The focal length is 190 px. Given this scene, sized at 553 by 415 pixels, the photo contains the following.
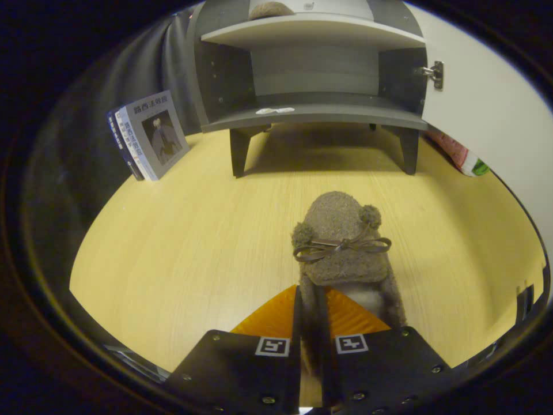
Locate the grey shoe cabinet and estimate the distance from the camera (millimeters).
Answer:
(311, 86), 400 millimeters

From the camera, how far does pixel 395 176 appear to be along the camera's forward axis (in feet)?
0.908

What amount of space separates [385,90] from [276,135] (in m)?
0.319

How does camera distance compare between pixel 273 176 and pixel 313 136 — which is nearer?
pixel 273 176

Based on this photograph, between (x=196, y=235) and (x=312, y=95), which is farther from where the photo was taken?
(x=312, y=95)

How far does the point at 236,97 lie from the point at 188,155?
25.3cm

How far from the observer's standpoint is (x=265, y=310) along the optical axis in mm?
105

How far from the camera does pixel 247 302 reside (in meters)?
0.169

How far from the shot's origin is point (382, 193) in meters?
0.251

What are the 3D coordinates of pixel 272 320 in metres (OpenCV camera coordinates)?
(-0.006, 0.075, 0.092)

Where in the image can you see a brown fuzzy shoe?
[340,242]

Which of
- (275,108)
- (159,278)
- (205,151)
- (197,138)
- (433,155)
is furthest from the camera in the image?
(197,138)

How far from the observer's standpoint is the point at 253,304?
0.167 meters

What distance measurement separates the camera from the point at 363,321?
0.079 m

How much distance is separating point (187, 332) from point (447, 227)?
36.7 centimetres

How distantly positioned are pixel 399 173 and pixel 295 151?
21.5 centimetres

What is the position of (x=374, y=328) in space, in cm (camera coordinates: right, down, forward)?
(4.8, 7.4, 7.0)

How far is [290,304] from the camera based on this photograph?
114mm

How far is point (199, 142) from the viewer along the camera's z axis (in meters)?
0.549

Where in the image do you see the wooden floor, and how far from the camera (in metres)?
(176, 248), 0.240 metres
